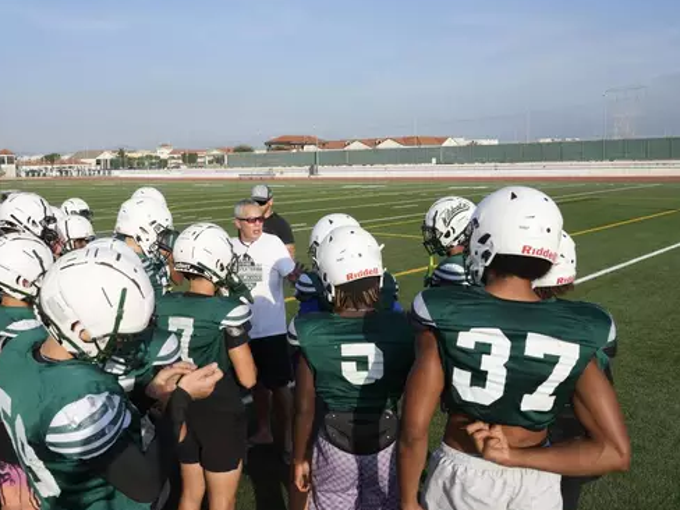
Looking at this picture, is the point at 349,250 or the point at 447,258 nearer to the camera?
the point at 349,250

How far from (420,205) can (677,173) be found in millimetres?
26787

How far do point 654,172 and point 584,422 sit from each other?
4750cm

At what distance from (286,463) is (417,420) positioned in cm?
286

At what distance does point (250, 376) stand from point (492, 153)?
5941cm

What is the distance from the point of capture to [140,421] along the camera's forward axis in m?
2.27

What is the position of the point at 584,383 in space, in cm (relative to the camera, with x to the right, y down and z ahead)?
(90, 48, 240)

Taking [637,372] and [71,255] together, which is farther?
[637,372]

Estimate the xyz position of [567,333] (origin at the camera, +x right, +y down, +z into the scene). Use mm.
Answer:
(824, 285, 2356)

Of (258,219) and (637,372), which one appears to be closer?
(258,219)

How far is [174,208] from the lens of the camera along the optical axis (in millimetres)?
26827

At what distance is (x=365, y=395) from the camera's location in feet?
10.1

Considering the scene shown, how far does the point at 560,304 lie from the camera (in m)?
2.44

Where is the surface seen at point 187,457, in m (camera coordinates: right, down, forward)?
(-0.84, 1.11, 3.55)

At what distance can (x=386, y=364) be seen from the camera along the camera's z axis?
3.05 m

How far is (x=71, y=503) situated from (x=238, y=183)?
163 feet

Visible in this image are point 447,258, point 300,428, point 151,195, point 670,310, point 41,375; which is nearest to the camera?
point 41,375

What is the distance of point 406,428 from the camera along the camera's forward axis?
251 cm

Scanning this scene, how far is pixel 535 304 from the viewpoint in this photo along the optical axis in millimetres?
2432

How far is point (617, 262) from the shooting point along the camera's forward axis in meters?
12.7

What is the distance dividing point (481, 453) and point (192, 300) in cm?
183

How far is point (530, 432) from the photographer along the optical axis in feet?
8.39

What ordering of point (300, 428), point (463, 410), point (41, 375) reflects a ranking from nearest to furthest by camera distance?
point (41, 375), point (463, 410), point (300, 428)
